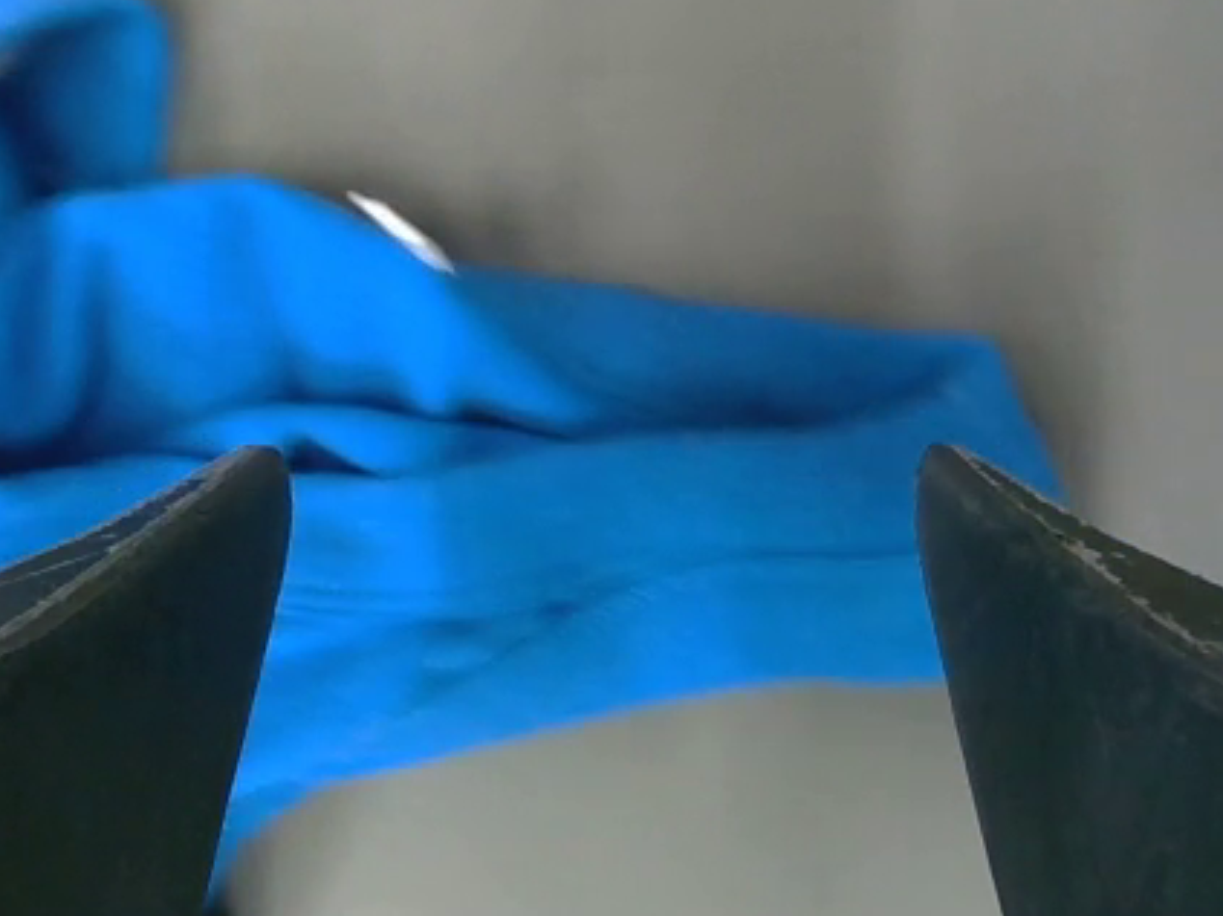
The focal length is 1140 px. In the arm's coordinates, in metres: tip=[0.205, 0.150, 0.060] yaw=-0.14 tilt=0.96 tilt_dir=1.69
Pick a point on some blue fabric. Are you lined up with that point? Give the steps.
Blue fabric: at (588, 501)
Going straight down, the gripper lands at: (673, 452)
Offset right in the image ≈ -0.013 m
Offset up in the image ≈ -0.008 m
Image right, in the arm's axes = (cos(yaw), sin(yaw)) = (cos(-0.14), sin(-0.14)) = (0.990, -0.140)
Image up, in the arm's axes = (-sin(yaw), cos(yaw)) = (0.140, 0.990)
Move = offset right × image right + offset up × image up = -0.013 × (0.990, -0.140) + (-0.008) × (0.140, 0.990) = (-0.014, -0.006) m
New position = tip + move = (0.205, 0.150) + (-0.014, -0.006) = (0.191, 0.144) m
Distance to move = √((-0.014)² + (-0.006)²) = 0.015 m
Lined up (within 0.02 m)? 0.015 < 0.02, so yes
